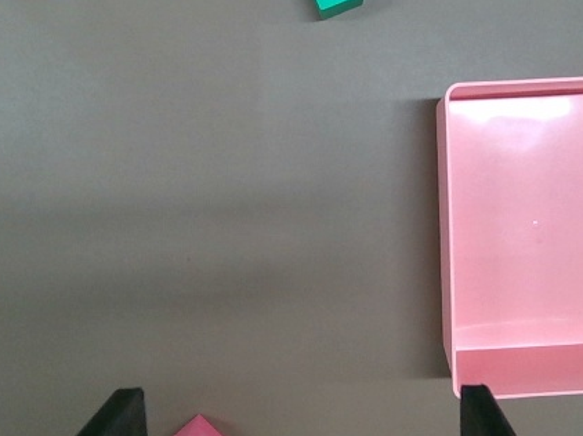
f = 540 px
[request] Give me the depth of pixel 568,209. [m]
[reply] 0.592 m
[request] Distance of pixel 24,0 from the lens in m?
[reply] 0.616 m
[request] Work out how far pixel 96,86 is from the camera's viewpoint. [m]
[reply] 0.624 m
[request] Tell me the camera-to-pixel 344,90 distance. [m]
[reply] 0.598 m
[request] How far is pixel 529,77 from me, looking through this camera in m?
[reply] 0.575 m
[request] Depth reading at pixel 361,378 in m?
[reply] 0.655 m
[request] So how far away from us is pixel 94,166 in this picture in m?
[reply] 0.641 m
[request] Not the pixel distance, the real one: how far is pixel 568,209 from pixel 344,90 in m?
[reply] 0.293 m
